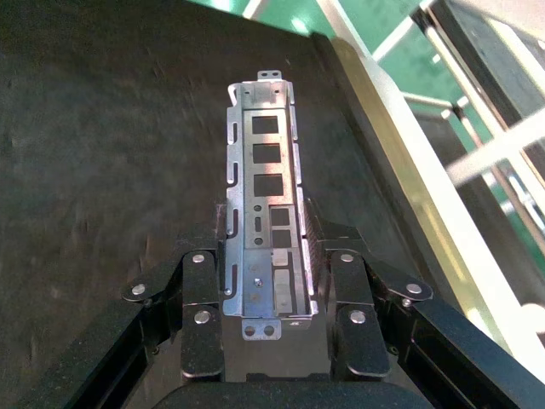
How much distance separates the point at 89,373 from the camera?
0.077 metres

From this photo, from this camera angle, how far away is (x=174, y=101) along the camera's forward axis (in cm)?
23.9

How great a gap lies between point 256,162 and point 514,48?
2.922 feet

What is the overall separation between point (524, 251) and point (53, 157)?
156.4 cm

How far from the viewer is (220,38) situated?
0.949 feet

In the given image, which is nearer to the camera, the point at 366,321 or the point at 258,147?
the point at 366,321

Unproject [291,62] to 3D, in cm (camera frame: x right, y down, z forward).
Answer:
(1.6, -12.7, 33.4)

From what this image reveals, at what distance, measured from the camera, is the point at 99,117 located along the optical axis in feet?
0.669

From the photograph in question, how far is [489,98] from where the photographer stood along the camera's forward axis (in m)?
0.804

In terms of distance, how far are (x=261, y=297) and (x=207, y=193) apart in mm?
103

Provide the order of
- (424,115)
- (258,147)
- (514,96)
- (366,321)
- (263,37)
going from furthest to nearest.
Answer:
(424,115)
(514,96)
(263,37)
(258,147)
(366,321)

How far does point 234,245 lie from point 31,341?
0.318 feet

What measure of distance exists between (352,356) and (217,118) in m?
0.201

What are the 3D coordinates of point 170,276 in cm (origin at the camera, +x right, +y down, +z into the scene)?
(-3.2, 2.2, 11.2)

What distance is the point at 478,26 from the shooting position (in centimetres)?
89.4

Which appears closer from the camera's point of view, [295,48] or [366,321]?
[366,321]

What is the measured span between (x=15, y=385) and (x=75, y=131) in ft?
0.409

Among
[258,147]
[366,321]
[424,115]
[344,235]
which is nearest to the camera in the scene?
[366,321]

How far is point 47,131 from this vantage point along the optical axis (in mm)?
184

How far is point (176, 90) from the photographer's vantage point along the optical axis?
9.60 inches

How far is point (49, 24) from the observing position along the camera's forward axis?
20.7 cm

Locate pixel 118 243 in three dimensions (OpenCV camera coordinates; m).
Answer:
(-0.080, 0.020, 0.186)

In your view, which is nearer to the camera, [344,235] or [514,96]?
[344,235]
